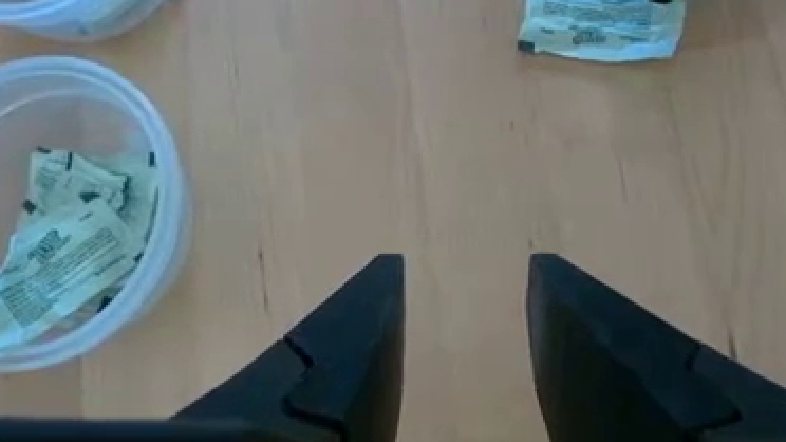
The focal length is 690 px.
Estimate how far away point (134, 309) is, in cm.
21.6
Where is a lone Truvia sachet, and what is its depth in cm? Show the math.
Pixel: (601, 15)
Edges: (523, 13), (682, 33)
Apparent size = √((682 − 523)² + (33 − 13)²) = 160 px
Real size ≈ 6.2 cm
Distance from the camera = focal length × real size / apparent size = 690 × 6.2 / 160 = 26.7 cm
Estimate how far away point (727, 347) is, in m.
0.238
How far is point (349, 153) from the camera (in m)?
0.274
